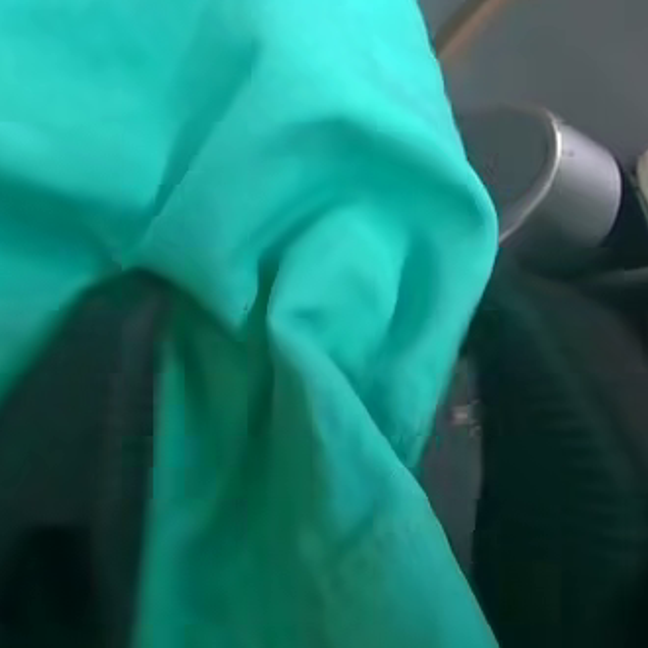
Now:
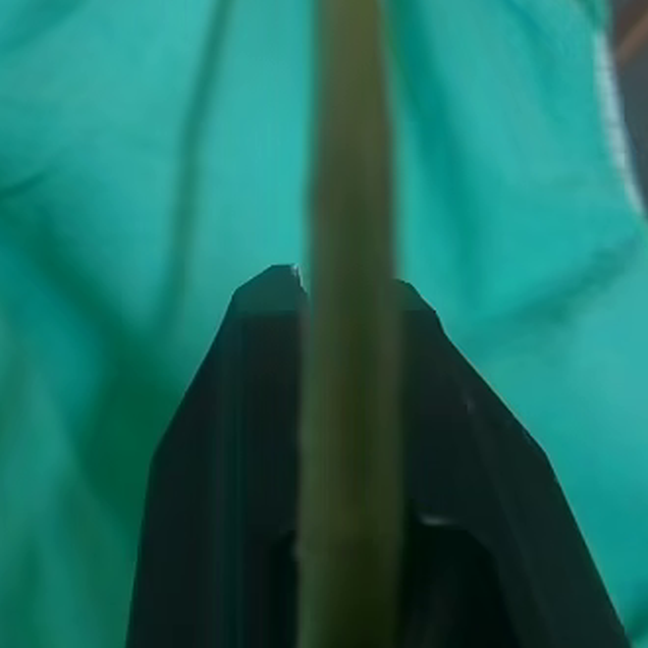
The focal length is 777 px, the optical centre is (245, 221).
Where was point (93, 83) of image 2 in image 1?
out of view
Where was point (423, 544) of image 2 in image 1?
on the gripper
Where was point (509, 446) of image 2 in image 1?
on the gripper
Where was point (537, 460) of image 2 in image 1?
on the gripper
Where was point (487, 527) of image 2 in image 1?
on the gripper
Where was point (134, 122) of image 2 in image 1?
out of view
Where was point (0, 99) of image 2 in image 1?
out of view
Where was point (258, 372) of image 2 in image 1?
on the gripper
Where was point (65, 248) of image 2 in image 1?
out of view
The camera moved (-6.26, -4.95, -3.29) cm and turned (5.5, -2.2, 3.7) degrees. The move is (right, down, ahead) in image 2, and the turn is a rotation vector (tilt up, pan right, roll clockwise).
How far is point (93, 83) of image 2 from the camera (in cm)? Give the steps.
In image 1: out of view, so can't triangulate
Depth ~ 15.5 cm
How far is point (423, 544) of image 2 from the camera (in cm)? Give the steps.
In image 1: it moves with the camera, so can't triangulate
Depth ~ 6.3 cm
